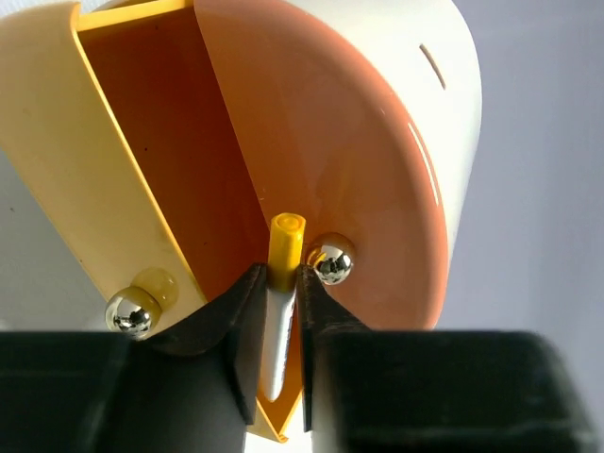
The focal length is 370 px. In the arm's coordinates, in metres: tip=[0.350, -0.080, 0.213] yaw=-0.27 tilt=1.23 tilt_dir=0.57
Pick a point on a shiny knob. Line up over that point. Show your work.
Shiny knob: at (330, 257)
Going straight down, the gripper lands at: (23, 239)
Error right in the image ≈ 0.019 m
Error up in the image ≈ 0.004 m
Image right, in the arm's axes = (cos(yaw), sin(yaw)) = (cos(-0.27), sin(-0.27)) = (0.964, -0.267)
Image up, in the arm's axes = (-sin(yaw), cos(yaw)) = (0.267, 0.964)
Move = error right × image right + error up × image up = 0.019 × (0.964, -0.267) + 0.004 × (0.267, 0.964) = (0.019, -0.001) m
Target = tip + move = (0.350, -0.080) + (0.019, -0.001) = (0.369, -0.081) m
Length of the move = √(0.019² + (-0.001)²) = 0.019 m
Already lined up (within 0.02 m)? 0.019 < 0.02, so yes
